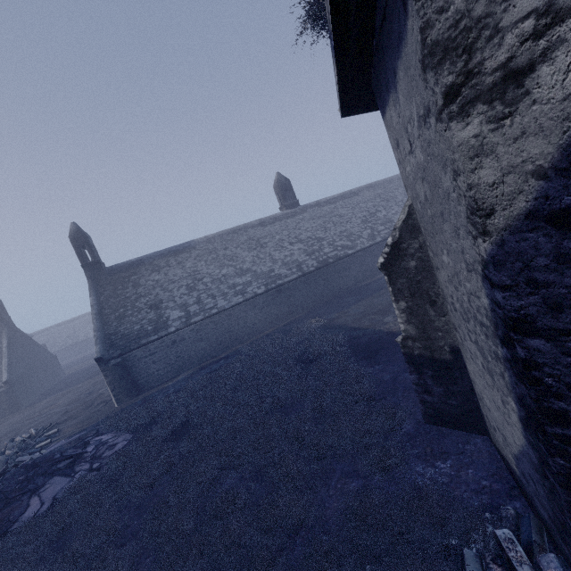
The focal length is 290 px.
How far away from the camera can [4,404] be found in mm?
27484

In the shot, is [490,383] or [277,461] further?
[277,461]

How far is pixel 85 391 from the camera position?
2536 cm

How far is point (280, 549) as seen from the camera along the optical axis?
5.03 metres

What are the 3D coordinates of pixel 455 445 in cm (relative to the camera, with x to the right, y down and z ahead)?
(357, 336, 600)

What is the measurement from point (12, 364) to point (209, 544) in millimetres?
36491

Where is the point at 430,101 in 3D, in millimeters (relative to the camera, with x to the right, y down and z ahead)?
(1395, -1772, 2746)

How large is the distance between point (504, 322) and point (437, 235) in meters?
1.86

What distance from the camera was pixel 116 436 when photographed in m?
12.9

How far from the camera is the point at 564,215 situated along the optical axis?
6.75 ft

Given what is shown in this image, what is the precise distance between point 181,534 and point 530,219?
8113 millimetres

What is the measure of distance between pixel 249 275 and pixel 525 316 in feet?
68.9

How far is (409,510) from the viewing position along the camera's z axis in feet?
15.1

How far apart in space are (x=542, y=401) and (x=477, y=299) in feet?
3.89

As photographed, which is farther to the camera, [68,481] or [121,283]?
[121,283]

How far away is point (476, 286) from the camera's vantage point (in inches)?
129

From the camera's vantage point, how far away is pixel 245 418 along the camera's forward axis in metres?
9.68

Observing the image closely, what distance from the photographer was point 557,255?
218cm

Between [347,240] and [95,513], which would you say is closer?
[95,513]

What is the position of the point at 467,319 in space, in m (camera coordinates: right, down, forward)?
(2.70, 0.51, 4.23)

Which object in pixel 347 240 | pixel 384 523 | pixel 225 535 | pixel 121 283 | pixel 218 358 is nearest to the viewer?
pixel 384 523

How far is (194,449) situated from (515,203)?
34.3 feet

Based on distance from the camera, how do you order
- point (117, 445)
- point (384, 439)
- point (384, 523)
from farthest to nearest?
point (117, 445)
point (384, 439)
point (384, 523)
